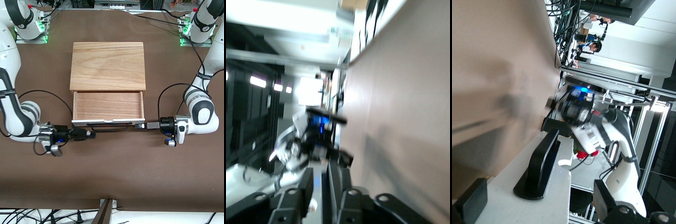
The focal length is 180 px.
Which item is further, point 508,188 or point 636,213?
point 508,188

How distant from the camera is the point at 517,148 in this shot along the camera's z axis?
687 mm

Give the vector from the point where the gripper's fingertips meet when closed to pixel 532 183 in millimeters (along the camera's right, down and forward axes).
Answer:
(-13, 13, 29)

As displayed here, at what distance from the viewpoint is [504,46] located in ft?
1.240

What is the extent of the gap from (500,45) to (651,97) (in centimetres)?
135.9

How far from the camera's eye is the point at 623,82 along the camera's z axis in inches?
55.59

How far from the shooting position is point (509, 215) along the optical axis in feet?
0.484

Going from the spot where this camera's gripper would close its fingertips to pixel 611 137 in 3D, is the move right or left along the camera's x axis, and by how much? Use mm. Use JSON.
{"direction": "right", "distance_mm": 170}

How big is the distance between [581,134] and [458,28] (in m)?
0.419

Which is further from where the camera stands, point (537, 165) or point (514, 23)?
point (514, 23)

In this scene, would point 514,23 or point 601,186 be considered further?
point 514,23

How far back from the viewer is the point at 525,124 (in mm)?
748

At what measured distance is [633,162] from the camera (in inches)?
25.54

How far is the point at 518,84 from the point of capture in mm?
529

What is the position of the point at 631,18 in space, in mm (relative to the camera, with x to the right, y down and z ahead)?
(399, -553, 1095)

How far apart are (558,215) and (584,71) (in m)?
1.340

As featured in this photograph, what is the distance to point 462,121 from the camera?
0.290 meters

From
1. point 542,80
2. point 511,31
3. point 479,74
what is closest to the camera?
point 479,74

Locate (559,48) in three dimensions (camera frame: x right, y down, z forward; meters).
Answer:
(-0.033, -0.409, 1.173)

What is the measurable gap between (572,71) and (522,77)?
36.47 inches

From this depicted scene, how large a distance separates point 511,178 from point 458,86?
15.9cm

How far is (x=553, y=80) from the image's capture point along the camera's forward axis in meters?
1.241

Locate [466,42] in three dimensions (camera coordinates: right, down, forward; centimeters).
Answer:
(-14.1, -10.1, 25.2)

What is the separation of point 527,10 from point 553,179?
42.7 centimetres

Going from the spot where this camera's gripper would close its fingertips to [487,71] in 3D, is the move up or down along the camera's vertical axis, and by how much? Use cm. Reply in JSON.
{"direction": "up", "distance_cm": 14.0}

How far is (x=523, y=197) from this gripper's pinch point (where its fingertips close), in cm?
2.7

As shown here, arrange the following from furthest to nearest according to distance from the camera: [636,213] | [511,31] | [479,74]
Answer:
1. [511,31]
2. [479,74]
3. [636,213]
